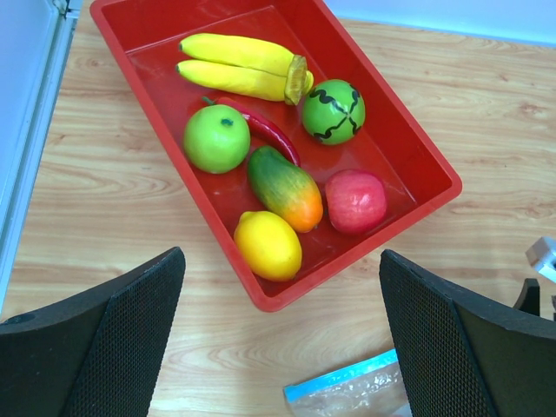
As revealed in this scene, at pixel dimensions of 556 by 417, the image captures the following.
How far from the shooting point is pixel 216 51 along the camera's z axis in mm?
431

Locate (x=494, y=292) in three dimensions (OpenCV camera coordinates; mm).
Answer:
(285, 110, 454)

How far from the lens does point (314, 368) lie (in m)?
0.388

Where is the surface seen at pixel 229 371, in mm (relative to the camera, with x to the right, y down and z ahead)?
(-60, 178, 374)

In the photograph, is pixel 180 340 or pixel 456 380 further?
pixel 180 340

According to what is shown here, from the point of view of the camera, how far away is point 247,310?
0.398 m

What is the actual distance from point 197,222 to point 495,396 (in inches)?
15.24

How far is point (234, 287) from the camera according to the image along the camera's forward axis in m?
0.405

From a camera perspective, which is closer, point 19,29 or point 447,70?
point 19,29

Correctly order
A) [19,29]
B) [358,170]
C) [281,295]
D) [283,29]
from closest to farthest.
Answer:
1. [281,295]
2. [358,170]
3. [19,29]
4. [283,29]

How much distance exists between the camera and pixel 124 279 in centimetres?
10.5

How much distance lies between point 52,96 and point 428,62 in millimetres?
587

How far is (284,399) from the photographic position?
0.373m

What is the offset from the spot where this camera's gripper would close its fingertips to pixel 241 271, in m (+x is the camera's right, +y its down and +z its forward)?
(-0.041, 0.039, 0.184)

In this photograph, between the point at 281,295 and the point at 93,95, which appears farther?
the point at 93,95

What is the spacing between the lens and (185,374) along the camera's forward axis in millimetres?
366

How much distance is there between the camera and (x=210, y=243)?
418 millimetres

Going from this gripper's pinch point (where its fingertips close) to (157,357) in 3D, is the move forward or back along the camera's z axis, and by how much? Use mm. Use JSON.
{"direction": "back", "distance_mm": 31}

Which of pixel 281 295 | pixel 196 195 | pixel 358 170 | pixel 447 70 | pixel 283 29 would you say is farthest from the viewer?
pixel 447 70

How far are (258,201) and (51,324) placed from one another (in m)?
0.374

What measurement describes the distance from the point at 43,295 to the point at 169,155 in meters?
0.210

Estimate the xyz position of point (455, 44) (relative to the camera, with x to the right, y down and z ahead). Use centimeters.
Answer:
(30.9, -29.9, 60.4)

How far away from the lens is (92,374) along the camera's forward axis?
0.078m

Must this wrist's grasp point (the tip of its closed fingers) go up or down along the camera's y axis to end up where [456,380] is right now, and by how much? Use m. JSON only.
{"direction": "down", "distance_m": 0.021}

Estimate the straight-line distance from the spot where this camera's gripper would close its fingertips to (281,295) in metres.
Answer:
0.194

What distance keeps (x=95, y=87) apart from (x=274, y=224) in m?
0.326

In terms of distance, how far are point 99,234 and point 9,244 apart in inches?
3.85
